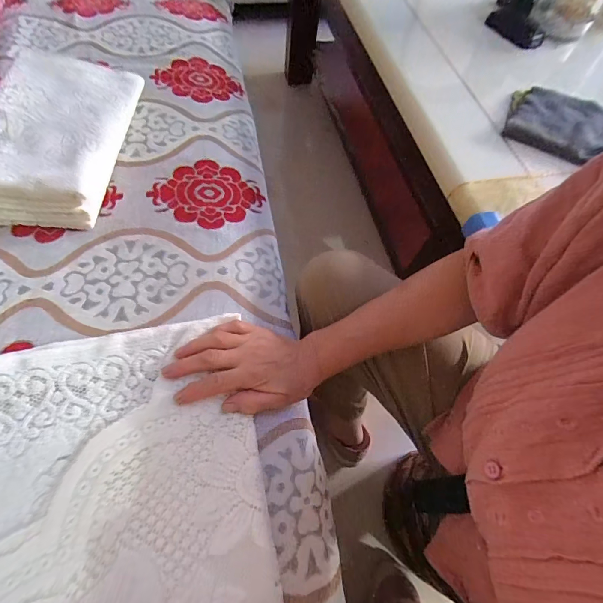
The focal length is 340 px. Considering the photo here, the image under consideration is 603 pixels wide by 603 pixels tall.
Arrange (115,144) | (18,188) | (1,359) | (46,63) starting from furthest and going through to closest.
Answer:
(46,63), (115,144), (18,188), (1,359)

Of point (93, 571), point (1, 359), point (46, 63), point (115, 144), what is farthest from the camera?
point (46, 63)

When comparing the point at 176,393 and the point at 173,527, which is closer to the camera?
the point at 173,527

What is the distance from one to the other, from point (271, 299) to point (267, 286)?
0.78 inches

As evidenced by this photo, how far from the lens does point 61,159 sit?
43.8 centimetres

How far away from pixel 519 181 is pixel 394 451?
22.21 inches

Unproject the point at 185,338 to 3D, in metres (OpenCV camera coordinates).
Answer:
(-0.140, 0.044, 0.398)

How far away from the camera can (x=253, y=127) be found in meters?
0.649

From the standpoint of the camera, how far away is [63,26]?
66.5 cm

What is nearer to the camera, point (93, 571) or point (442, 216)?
point (93, 571)

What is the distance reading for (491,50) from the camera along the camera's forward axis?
684 millimetres

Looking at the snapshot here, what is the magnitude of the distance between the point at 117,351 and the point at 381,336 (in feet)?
1.001

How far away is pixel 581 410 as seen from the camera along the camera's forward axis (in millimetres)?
217

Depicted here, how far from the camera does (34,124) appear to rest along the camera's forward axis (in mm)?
476

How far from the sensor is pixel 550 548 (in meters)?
0.220

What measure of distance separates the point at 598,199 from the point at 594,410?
5.04 inches

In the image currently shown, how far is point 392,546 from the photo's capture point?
703 mm

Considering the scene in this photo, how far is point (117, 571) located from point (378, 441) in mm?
572

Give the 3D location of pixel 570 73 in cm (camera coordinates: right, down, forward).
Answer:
(56.8, -48.8, 77.7)

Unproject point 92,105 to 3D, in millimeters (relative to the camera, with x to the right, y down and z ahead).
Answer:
(-328, -304, 513)

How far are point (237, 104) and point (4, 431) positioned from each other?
0.638 m

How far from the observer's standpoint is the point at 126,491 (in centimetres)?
31.2
